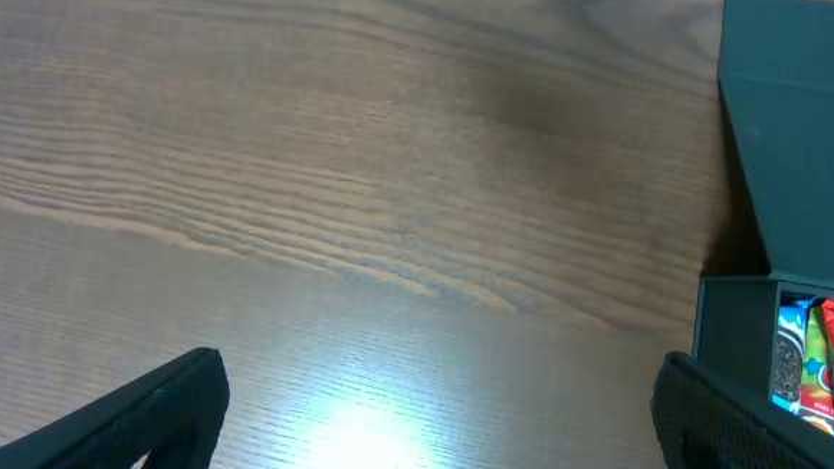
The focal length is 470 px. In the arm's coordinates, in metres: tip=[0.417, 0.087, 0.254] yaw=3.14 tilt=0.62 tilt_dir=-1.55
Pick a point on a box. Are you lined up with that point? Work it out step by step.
Box: pixel (804, 75)
Where the gripper would land if lowered straight down: (440, 312)
Gap right in the picture ≈ 0.293 m
Gap up in the picture ≈ 0.188 m
Picture right, in the arm's axes = (cos(yaw), sin(yaw)) = (cos(3.14), sin(3.14)) = (-1.000, 0.002)
Picture up, in the arm's axes = (-sin(yaw), cos(yaw)) = (-0.002, -1.000)
Move = gap right × picture right + gap up × picture up = 0.293 × (-1.000, 0.002) + 0.188 × (-0.002, -1.000) = (-0.293, -0.187) m
Target = tip + move = (0.417, 0.087) + (-0.293, -0.187) = (0.124, -0.100) m
Distance to move = √((-0.293)² + (-0.187)²) = 0.348 m
Lined up (within 0.02 m)? 0.348 ≥ 0.02, so no
